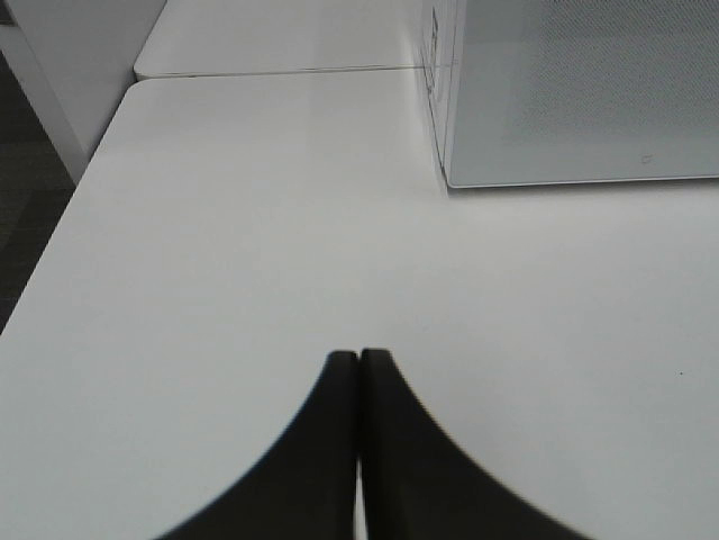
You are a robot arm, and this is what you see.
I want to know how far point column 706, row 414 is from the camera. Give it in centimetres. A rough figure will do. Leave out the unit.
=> 38
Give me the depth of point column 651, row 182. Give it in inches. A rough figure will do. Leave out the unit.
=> 21
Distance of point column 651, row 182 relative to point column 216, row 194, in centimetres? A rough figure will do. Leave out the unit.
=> 42
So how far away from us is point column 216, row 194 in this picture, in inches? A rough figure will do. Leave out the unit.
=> 22
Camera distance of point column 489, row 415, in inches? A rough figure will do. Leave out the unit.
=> 15
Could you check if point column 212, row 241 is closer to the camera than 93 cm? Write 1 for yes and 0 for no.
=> 1
